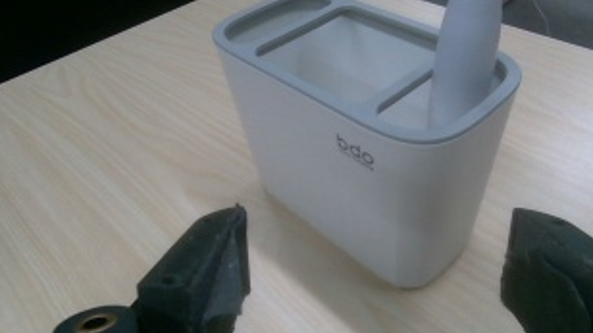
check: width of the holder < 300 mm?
Yes.

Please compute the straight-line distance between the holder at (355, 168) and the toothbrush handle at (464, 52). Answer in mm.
62 mm.

